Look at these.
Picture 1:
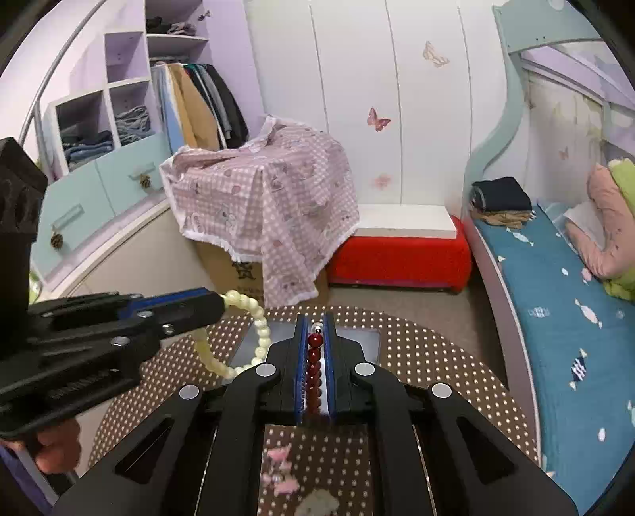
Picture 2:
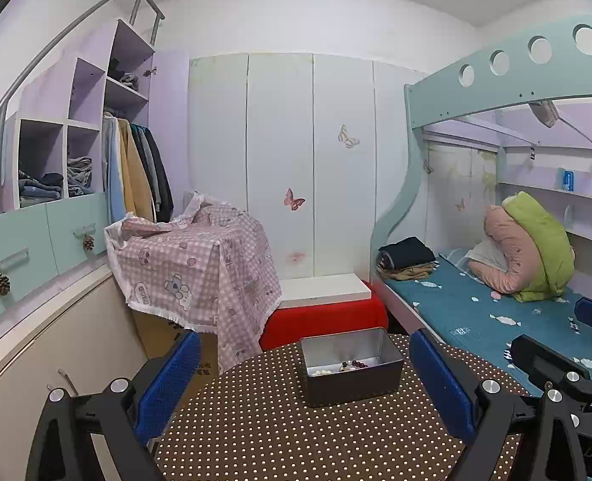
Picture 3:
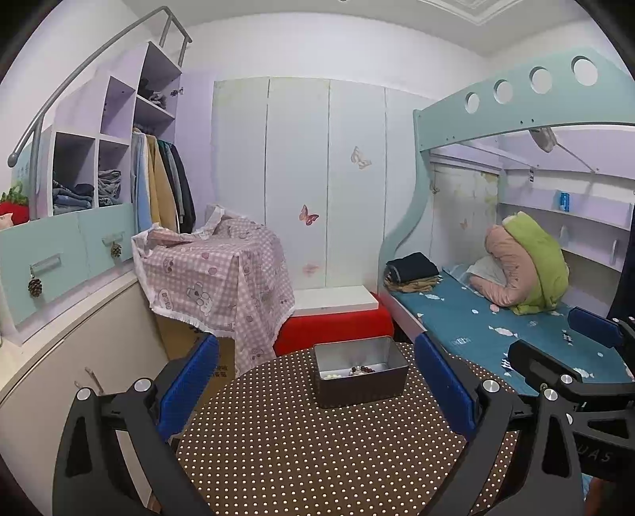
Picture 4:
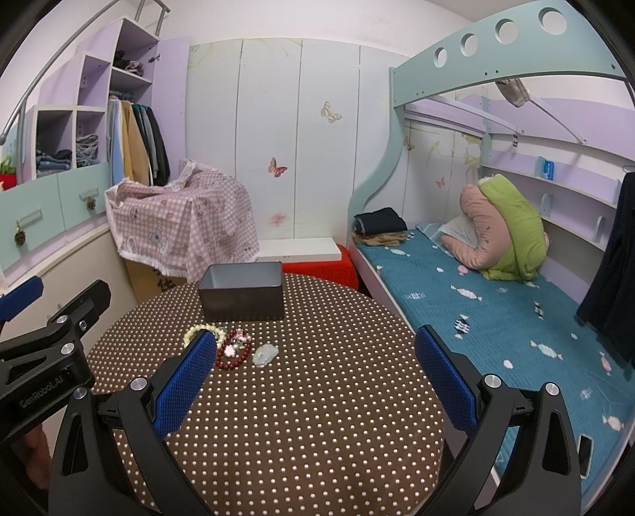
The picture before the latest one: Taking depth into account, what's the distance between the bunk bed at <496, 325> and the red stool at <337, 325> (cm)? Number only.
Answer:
90.0
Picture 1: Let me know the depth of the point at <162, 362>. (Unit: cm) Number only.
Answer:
30.7
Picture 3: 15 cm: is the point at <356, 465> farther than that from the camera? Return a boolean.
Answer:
True
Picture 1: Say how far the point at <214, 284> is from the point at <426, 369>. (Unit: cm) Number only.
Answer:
104.9
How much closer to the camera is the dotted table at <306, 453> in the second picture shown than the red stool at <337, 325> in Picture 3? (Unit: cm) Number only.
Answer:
114.7
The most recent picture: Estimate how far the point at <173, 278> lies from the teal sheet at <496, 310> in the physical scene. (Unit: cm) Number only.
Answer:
145.2
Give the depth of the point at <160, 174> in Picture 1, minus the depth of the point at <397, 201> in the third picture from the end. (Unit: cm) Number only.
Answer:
-83.8
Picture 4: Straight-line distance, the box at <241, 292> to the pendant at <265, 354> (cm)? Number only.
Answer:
10.9
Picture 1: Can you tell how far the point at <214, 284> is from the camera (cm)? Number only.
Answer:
110.5
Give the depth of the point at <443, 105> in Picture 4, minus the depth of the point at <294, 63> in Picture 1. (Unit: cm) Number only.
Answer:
34.0
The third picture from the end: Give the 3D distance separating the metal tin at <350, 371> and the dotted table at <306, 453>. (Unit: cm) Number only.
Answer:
12.8
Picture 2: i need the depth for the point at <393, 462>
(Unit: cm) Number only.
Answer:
21.2
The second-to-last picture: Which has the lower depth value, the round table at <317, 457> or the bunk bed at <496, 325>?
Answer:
round table
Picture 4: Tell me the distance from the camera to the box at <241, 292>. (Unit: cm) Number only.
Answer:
38.1
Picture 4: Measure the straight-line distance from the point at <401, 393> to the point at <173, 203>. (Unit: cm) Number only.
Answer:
95.7
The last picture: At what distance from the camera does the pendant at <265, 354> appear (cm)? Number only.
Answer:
32.8
